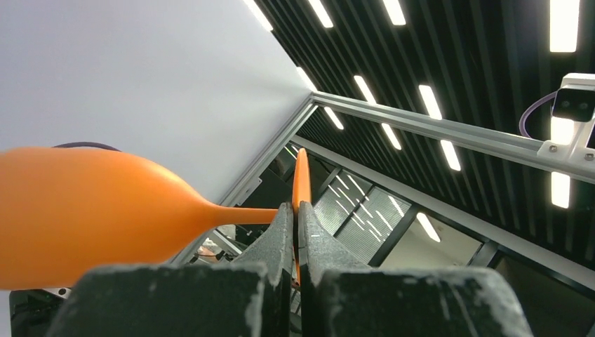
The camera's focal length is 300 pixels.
Operator: i need the depth for pixel <565, 182>
Give it in m. Round it.
Robot: Pixel <565, 182> sits about 2.2 metres away.
Operator: camera to pixel <257, 120> distance pls
Give it in m. Round it.
Robot: The camera is 0.8 metres from pixel <257, 120>.
Operator: At what distance from the camera does pixel <385, 202> appear in m? Round it.
Robot: It's roughly 4.3 metres from the lens.
